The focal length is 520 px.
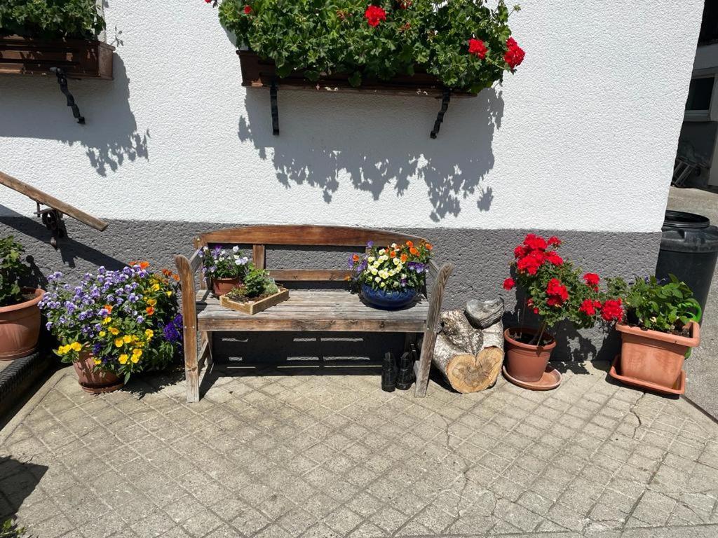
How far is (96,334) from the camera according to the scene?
3.36 m

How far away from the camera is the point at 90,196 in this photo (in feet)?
11.9

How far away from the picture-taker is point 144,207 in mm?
3697

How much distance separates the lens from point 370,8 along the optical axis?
9.92 feet

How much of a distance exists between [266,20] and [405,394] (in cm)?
259

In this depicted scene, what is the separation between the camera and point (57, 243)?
3736mm

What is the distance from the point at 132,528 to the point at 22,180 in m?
2.48

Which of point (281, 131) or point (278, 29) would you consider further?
point (281, 131)

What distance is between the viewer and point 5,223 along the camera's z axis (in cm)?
369

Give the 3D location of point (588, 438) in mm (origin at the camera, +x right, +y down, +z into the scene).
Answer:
(1439, 1065, 3250)

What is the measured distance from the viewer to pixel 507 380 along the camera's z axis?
13.0 feet

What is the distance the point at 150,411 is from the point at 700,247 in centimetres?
425

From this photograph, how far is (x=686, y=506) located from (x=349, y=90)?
3.07 metres

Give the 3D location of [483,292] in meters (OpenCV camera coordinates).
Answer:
(0.98, 0.19, 4.11)

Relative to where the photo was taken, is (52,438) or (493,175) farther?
(493,175)

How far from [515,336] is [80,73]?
3.50m

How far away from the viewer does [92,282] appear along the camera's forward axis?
3564mm

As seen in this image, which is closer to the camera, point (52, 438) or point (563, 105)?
point (52, 438)

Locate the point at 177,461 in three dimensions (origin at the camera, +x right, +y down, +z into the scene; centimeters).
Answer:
(-101, 107, 287)

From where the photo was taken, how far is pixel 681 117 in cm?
382

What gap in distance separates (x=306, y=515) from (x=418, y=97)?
107 inches
